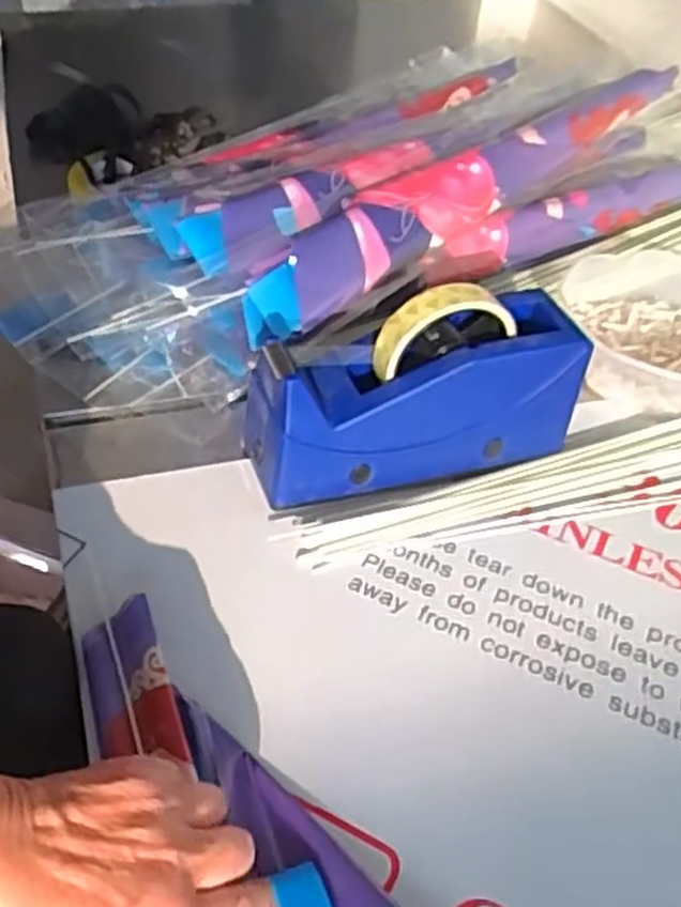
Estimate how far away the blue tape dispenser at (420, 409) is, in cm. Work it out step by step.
Edges: (243, 438), (591, 358)
Physical size ≈ 22.2 cm
Size in pixels = √((591 − 243)² + (438 − 358)²) = 357 px
Focal length ≈ 860 px
Depth = focal length × physical size / size in pixels = 860 × 22.2 / 357 = 53.5 cm
